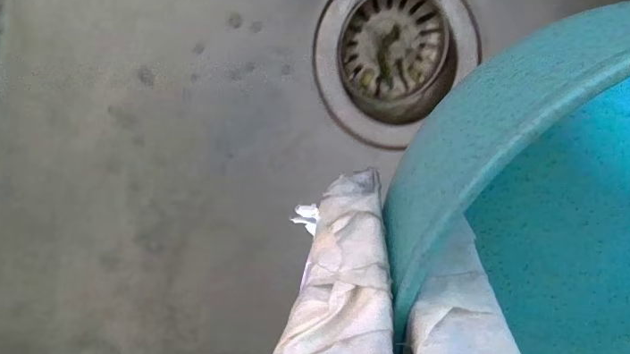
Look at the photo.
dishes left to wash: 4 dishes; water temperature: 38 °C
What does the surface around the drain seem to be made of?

stainless steel

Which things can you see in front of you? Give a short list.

sink, drain strainer, teal bowl, wrapped gripper fingers

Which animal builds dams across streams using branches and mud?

Beavers build dams across streams with branches and mud.

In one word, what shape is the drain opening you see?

round

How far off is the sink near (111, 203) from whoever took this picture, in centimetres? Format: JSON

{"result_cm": 33.8}

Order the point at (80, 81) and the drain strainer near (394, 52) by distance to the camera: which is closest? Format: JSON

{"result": "point at (80, 81)"}

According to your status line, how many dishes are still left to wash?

4 dishes

